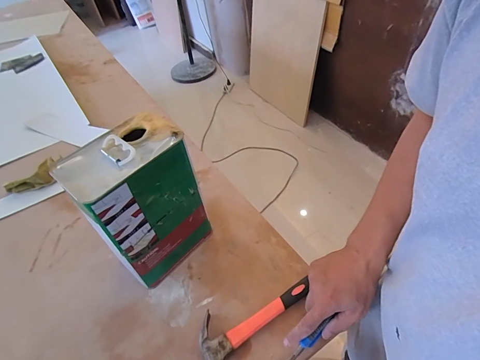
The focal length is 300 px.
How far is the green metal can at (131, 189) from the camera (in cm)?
48.2
